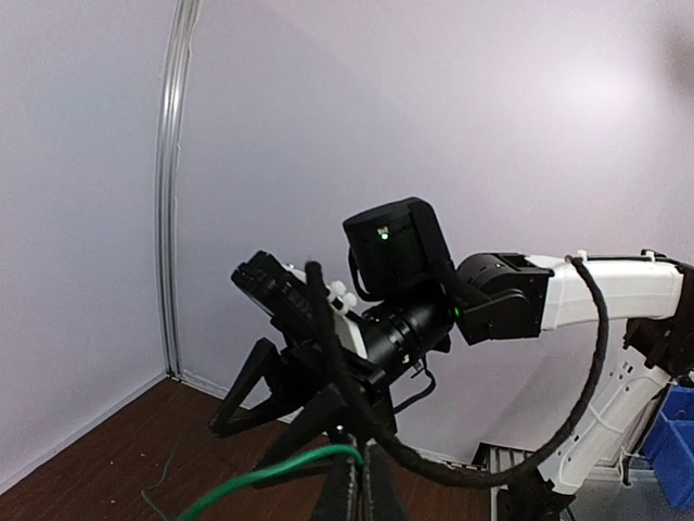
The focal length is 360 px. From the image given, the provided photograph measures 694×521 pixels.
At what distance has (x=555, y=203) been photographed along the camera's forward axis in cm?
49.7

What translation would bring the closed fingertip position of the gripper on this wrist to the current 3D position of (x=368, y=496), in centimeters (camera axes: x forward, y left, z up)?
(-2.5, -0.1, 0.5)

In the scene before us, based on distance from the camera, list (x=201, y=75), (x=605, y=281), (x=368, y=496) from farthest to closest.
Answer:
(x=201, y=75), (x=605, y=281), (x=368, y=496)

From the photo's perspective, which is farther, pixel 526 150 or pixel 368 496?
pixel 526 150

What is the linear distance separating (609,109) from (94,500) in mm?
991

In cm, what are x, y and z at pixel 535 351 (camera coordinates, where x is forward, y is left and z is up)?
(56.0, -30.4, -13.4)

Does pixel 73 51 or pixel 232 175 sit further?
pixel 232 175

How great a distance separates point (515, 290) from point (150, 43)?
74.2 centimetres

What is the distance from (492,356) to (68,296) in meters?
0.739

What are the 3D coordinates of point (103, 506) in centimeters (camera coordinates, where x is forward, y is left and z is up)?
(37.4, 37.5, -34.7)

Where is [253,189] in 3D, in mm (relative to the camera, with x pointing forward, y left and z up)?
(629, 186, 149)

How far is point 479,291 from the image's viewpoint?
0.872 feet

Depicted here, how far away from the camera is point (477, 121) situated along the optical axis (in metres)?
0.501

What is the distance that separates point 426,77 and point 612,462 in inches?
31.49

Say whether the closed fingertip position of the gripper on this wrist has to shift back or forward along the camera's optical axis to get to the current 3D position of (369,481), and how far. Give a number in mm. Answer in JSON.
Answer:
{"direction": "back", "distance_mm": 21}

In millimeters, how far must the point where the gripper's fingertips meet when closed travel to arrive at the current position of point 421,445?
655

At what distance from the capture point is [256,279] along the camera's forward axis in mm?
187

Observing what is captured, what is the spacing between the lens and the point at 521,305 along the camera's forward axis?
0.258 metres

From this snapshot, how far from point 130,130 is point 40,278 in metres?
0.313

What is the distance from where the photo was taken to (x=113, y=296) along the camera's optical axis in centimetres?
59.6

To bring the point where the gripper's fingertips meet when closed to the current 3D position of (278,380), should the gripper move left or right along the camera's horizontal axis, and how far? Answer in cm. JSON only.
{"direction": "left", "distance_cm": 6.0}

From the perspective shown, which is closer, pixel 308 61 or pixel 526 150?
pixel 526 150

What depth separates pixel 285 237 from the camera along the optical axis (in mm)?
634

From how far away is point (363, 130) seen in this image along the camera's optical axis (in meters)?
0.552

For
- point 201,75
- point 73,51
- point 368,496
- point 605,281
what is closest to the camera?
point 368,496

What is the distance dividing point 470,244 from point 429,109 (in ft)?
0.722

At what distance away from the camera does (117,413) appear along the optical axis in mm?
579
